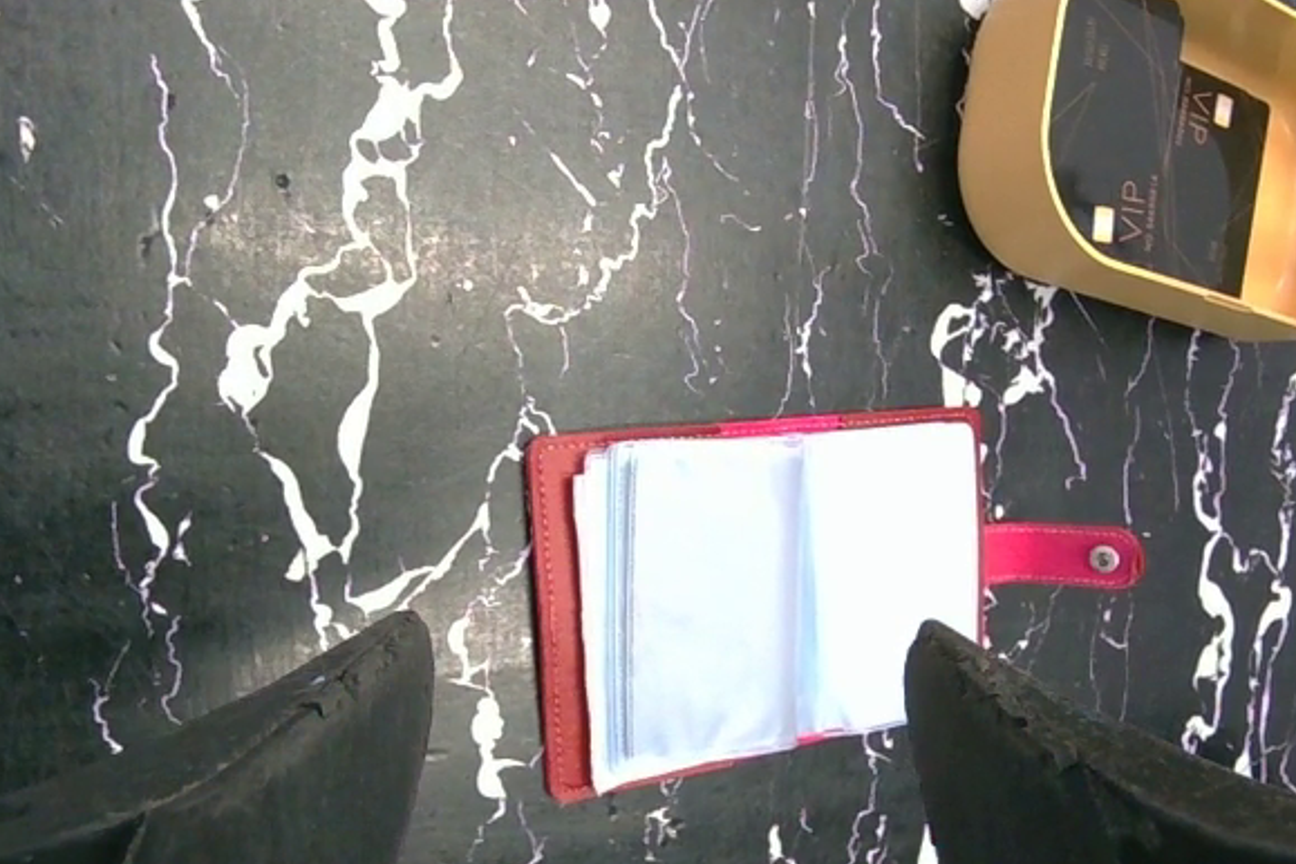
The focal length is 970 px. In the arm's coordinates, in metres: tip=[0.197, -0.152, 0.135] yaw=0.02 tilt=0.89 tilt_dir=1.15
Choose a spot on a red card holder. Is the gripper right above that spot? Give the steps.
Red card holder: pixel (1057, 553)
Spot straight below the gripper: (459, 544)
Error right in the image ≈ 0.204 m
Error up in the image ≈ -0.013 m
Image right, in the arm's axes = (cos(yaw), sin(yaw)) = (cos(0.02), sin(0.02)) = (1.000, 0.020)
Image up, in the arm's axes = (-sin(yaw), cos(yaw)) = (-0.020, 1.000)
Move = error right × image right + error up × image up = 0.204 × (1.000, 0.020) + (-0.013) × (-0.020, 1.000) = (0.204, -0.009) m
Goal = tip + move = (0.197, -0.152) + (0.204, -0.009) = (0.401, -0.161) m
Length of the move = √(0.204² + (-0.009)²) = 0.204 m
Lined up (within 0.02 m)? 0.204 ≥ 0.02, so no
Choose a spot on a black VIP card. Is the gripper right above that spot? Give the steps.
Black VIP card: pixel (1115, 72)
Spot straight below the gripper: (459, 544)
Error right in the image ≈ 0.206 m
Error up in the image ≈ 0.144 m
Image right, in the arm's axes = (cos(yaw), sin(yaw)) = (cos(0.02), sin(0.02)) = (1.000, 0.020)
Image up, in the arm's axes = (-sin(yaw), cos(yaw)) = (-0.020, 1.000)
Move = error right × image right + error up × image up = 0.206 × (1.000, 0.020) + 0.144 × (-0.020, 1.000) = (0.203, 0.148) m
Goal = tip + move = (0.197, -0.152) + (0.203, 0.148) = (0.400, -0.004) m
Length of the move = √(0.203² + 0.148²) = 0.251 m
Lined up (within 0.02 m)? 0.251 ≥ 0.02, so no
